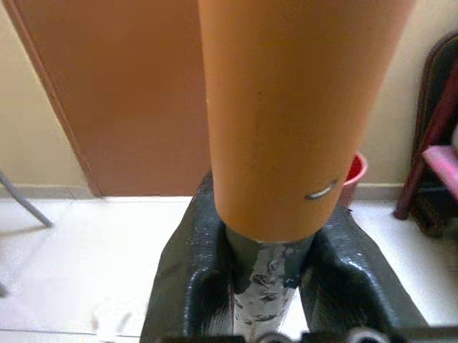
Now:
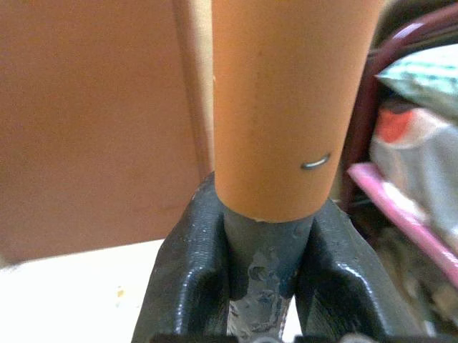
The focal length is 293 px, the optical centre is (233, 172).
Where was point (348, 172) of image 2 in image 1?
[423, 154]
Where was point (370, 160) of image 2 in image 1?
[450, 144]
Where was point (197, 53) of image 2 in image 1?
hidden
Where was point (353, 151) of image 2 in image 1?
[434, 133]
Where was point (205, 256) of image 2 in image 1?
on the gripper
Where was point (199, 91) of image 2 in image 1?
hidden
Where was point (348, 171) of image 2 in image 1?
[424, 153]
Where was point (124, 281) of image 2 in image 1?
hidden
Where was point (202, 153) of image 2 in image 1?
hidden
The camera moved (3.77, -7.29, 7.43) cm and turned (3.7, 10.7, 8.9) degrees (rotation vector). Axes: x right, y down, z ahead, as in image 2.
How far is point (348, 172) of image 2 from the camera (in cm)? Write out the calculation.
Same point in image 1: (423, 154)
Lens distortion: small
With the camera's turn undone = (423, 154) rotated by (-3.7, -10.7, -8.9) degrees = (349, 151)
Disparity in y = 151 - 172 = -21 px
Pixels from centre = 151 - 172 = -21 px
Depth = (focal length * move down - pixels from centre * move ahead) / disparity = (293 * (-7.29) - (-21) * 7.43) / (-21) = (-2135.97 - (-156.03)) / (-21) = -1979.94 / (-21) = 94.3 cm
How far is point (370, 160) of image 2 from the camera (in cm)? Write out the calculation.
Same point in image 1: (450, 144)
Lens distortion: small
With the camera's turn undone = (450, 144) rotated by (-3.7, -10.7, -8.9) degrees = (369, 139)
Disparity in y = 139 - 160 = -21 px
Pixels from centre = 139 - 172 = -33 px
Depth = (focal length * move down - pixels from centre * move ahead) / disparity = (293 * (-7.29) - (-33) * 7.43) / (-21) = (-2135.97 - (-245.19)) / (-21) = -1890.78 / (-21) = 90.0 cm
